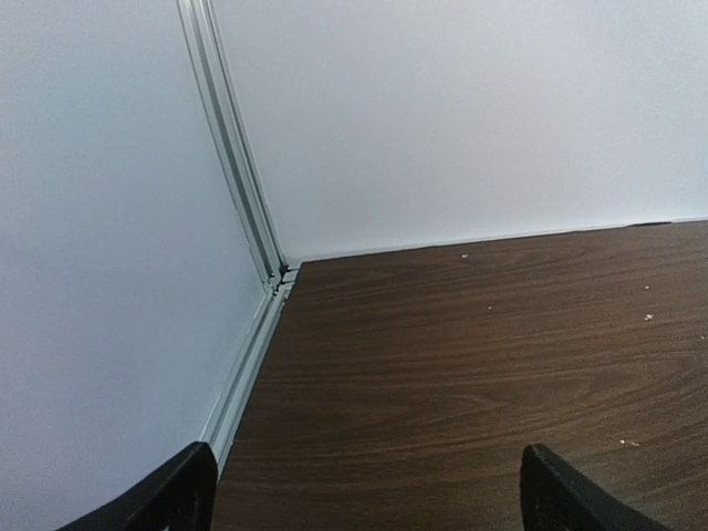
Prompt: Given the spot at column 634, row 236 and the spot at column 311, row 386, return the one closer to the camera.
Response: The spot at column 311, row 386.

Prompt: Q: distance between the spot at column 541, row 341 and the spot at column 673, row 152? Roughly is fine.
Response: 14 inches.

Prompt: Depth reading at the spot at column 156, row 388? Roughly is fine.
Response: 10 inches.

